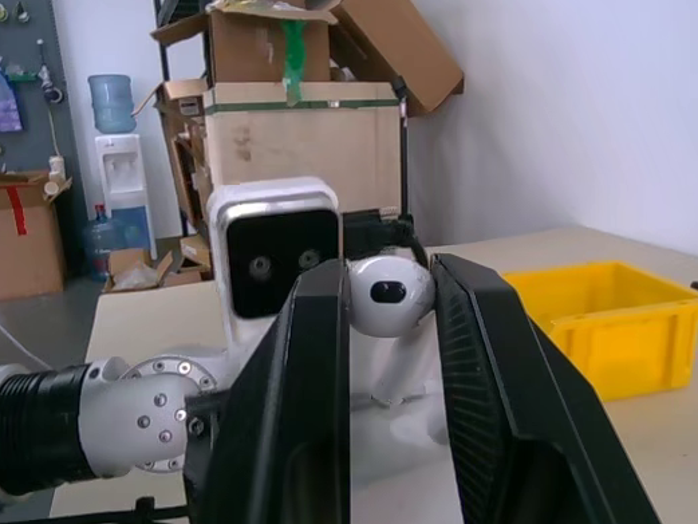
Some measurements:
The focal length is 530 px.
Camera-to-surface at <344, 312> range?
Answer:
About 7.8 cm
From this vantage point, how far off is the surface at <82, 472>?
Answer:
About 24.0 cm
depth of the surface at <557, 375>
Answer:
About 6.5 cm
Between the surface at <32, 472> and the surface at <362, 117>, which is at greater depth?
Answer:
The surface at <362, 117>
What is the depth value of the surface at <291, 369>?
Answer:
About 6.5 cm
